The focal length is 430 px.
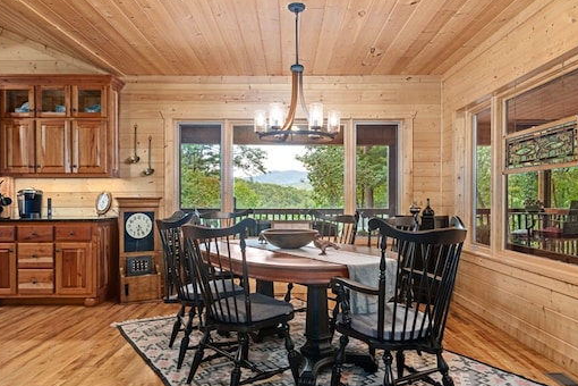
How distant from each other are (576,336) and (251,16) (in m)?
3.38

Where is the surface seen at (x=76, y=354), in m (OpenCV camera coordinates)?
(-1.57, 1.20, 3.19)

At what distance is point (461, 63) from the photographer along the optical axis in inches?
184

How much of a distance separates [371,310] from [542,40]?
7.92 feet

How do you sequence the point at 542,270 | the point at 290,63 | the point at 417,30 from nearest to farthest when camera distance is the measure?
the point at 542,270 → the point at 417,30 → the point at 290,63

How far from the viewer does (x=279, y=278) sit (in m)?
2.41

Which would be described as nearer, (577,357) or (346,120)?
(577,357)

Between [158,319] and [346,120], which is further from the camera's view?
[346,120]

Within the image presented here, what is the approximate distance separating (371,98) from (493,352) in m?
3.21

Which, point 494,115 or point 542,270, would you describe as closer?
point 542,270

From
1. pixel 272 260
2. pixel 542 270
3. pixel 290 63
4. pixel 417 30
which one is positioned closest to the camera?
pixel 272 260

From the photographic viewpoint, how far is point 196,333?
369cm

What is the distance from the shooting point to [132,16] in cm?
365

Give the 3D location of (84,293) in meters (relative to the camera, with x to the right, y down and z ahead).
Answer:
(-2.20, 1.08, 4.64)

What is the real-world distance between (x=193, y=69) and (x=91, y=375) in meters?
3.50

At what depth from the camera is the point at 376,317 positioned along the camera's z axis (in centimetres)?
231

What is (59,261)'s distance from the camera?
4.64 m

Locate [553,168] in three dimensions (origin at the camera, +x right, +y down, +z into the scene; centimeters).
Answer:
(196, -18, 320)

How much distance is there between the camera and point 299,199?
214 inches

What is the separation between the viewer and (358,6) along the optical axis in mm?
3398

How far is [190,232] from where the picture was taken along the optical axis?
234cm

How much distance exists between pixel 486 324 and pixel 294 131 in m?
2.54

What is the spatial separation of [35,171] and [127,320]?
85.2 inches
